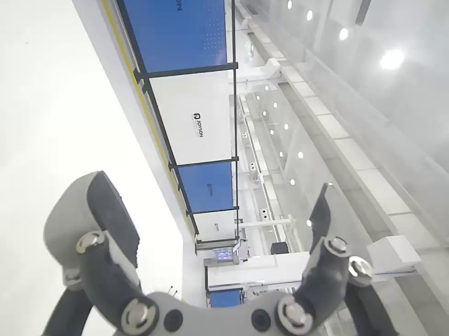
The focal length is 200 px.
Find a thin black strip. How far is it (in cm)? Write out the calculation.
Position in the image: (233, 65)
Edge pixels: (135, 76), (237, 65)
Size in pixels = sqrt((237 - 135)**2 + (76 - 65)**2) = 103 px
Real size ~ 86.9 cm
Depth = focal length * real size / size in pixels = 200 * 86.9 / 103 = 168.7 cm
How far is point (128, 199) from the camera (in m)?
0.465
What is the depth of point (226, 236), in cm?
336.8
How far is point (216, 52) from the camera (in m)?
1.598
